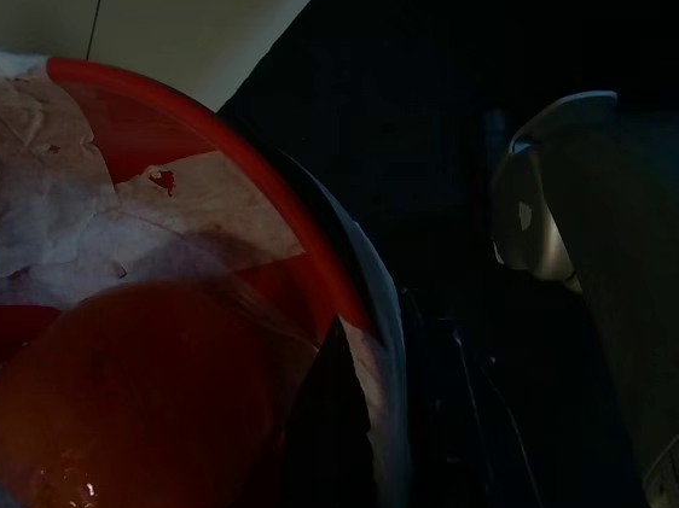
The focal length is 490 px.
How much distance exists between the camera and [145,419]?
0.335 ft

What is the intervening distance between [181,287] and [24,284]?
0.052m

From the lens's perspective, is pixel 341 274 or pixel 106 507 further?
pixel 106 507

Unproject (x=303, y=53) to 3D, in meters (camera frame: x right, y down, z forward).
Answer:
(-0.036, -0.203, 0.489)

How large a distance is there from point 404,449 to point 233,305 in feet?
0.213

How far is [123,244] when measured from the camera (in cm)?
12.5

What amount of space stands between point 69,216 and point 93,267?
0.047ft

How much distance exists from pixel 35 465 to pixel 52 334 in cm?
2.7

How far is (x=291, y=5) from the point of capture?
19.24 inches

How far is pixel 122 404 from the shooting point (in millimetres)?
101

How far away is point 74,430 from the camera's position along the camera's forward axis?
0.099 metres

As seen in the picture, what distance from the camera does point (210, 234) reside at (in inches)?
4.71

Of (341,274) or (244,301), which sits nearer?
(341,274)

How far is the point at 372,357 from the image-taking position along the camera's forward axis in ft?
0.226

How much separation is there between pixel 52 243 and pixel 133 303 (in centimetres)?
4.2

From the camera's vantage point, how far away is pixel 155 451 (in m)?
0.101

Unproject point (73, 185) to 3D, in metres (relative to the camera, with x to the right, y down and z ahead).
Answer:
(-0.063, -0.016, 0.115)

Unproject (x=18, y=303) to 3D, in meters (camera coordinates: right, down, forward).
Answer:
(-0.086, 0.013, 0.131)

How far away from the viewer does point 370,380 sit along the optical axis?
69mm

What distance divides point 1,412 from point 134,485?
31mm

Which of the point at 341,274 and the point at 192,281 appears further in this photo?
the point at 192,281
